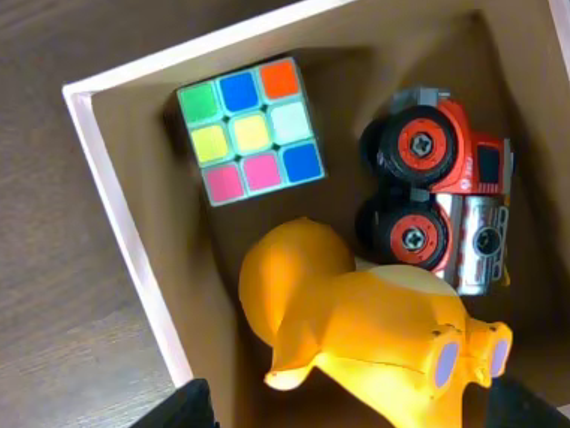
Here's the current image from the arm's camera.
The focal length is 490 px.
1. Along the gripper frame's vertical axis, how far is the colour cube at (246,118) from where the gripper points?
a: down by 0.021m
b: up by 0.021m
b
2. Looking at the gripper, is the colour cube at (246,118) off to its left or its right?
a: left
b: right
a
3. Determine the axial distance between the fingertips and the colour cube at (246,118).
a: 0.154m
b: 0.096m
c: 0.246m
a
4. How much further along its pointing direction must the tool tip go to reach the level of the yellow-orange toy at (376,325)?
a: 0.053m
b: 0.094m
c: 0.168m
b
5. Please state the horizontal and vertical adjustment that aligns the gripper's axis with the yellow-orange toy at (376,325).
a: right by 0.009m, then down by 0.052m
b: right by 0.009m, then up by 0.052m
a
